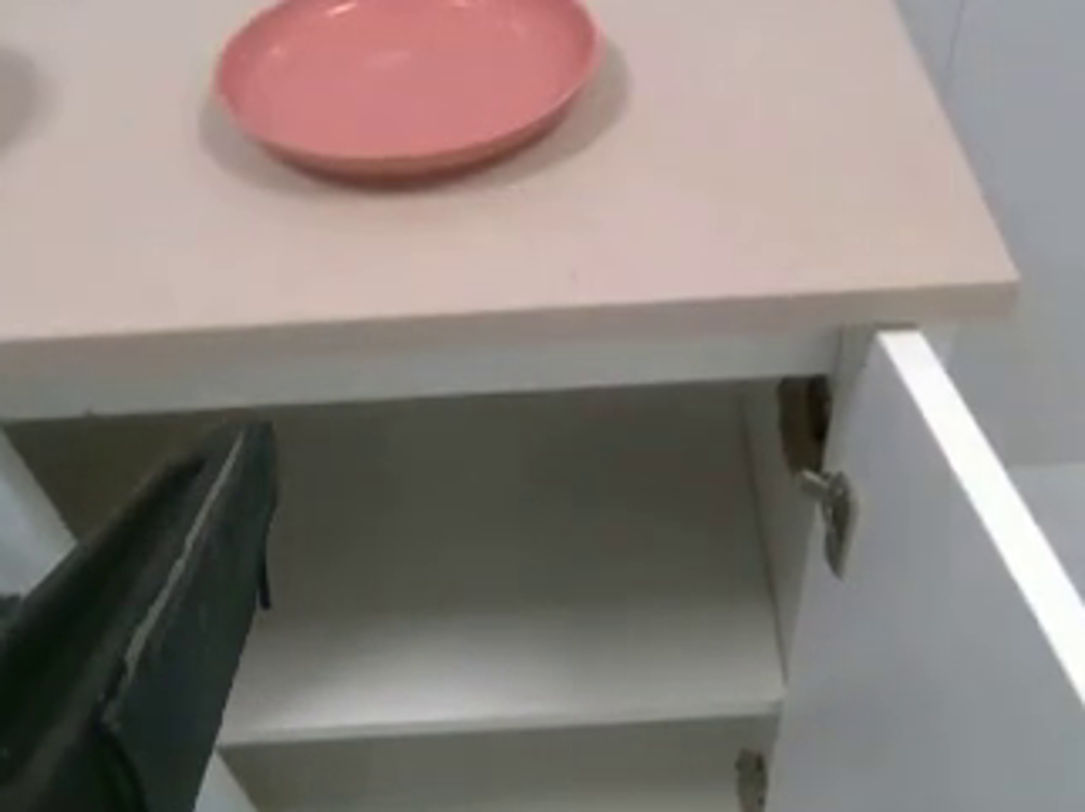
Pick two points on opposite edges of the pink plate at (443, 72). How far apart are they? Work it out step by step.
Actual size ≈ 17.0 cm
Edge pixels: (217, 72), (591, 72)
Apparent size = 591 - 217 = 374 px
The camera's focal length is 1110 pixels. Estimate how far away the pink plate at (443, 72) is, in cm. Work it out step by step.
Depth = focal length · actual size / apparent size = 1110 · 17.0 / 374 = 50.5 cm
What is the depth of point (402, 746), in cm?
102.9
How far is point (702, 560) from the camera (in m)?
0.81
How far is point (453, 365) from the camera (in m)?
0.45
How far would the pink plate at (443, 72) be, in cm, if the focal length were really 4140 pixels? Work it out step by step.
Depth = focal length · actual size / apparent size = 4140 · 17.0 / 374 = 188.2 cm
